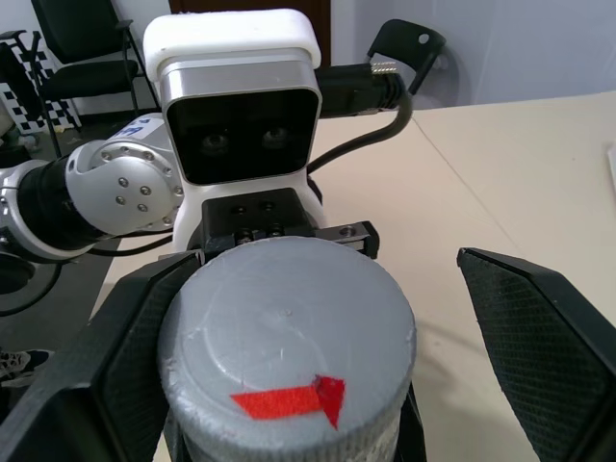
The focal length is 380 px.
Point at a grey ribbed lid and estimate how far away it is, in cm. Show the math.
Location: (283, 312)
Edge pixels: (159, 349), (414, 349)
Apparent span = 414 - 159 = 255 px
Actual span ≈ 4.4 cm
Distance = focal length × actual span / apparent span = 380 × 4.4 / 255 = 6.6 cm
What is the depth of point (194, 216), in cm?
14.0
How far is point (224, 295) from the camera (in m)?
0.074
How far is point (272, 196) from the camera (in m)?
0.137
